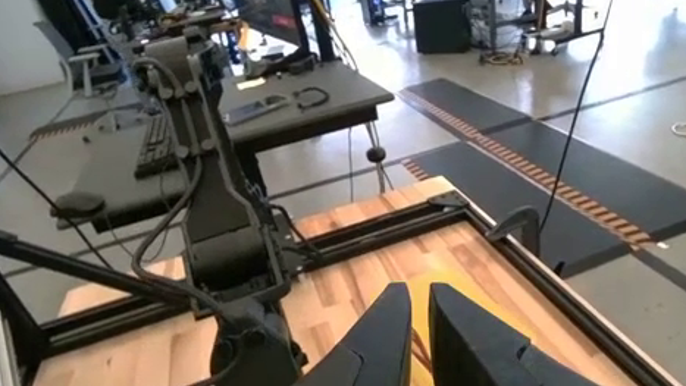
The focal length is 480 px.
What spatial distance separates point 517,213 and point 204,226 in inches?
20.97

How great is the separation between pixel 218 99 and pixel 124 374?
1.443 feet

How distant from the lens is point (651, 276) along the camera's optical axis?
1822 mm

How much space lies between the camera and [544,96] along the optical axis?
3.747 m

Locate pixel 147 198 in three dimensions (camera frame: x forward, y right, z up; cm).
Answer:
(104.3, -41.1, -1.4)

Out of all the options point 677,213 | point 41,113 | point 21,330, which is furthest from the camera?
point 41,113

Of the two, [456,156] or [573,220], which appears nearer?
[573,220]

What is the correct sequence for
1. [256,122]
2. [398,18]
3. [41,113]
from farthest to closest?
[398,18]
[41,113]
[256,122]

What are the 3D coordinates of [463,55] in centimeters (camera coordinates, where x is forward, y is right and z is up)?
(518.3, 131.2, 149.0)

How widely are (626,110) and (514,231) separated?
3.057m

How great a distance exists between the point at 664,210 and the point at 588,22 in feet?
11.656

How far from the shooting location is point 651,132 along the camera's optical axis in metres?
2.905

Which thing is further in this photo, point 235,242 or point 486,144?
point 486,144

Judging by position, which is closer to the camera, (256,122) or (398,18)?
(256,122)

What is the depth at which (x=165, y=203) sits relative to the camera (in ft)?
3.440

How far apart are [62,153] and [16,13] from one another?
2.511 metres

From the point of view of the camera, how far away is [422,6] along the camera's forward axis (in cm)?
529.6

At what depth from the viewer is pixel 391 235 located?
0.837 m

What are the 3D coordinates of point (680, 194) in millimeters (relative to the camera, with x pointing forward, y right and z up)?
(2265, 1691, -5)

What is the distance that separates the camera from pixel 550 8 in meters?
5.014

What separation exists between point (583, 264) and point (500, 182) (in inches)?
32.29

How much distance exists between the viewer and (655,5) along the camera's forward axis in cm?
543.8

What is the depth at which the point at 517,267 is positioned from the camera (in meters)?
0.712
